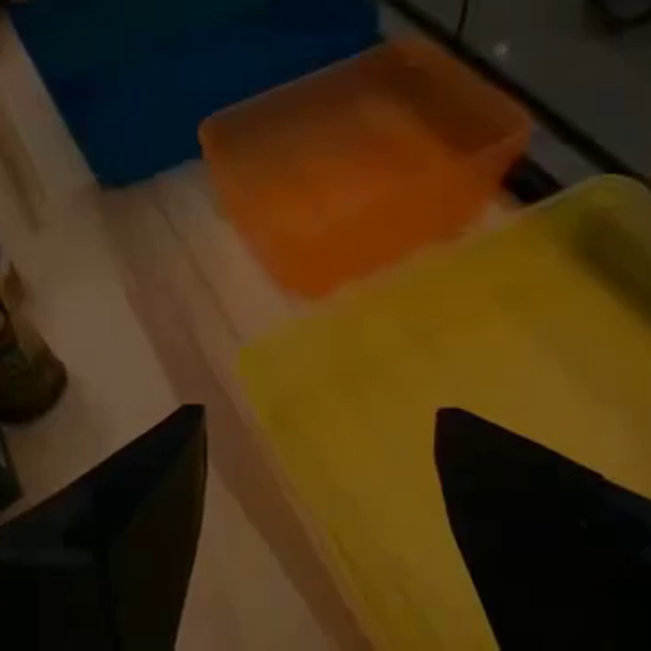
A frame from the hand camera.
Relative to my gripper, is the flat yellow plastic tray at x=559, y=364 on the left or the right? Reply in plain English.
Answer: From the hand's current position, the flat yellow plastic tray at x=559, y=364 is to the right.
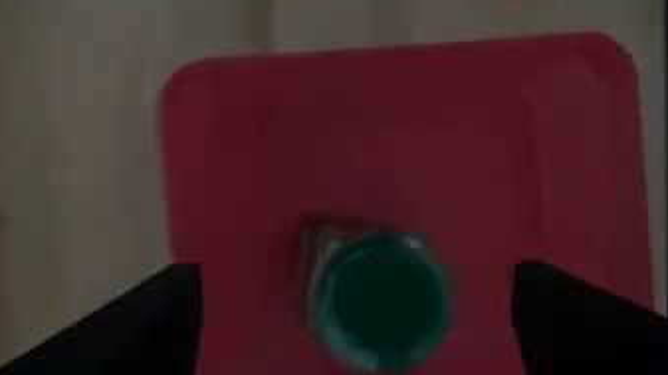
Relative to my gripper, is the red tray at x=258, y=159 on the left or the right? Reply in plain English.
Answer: From the hand's current position, the red tray at x=258, y=159 is to the left.
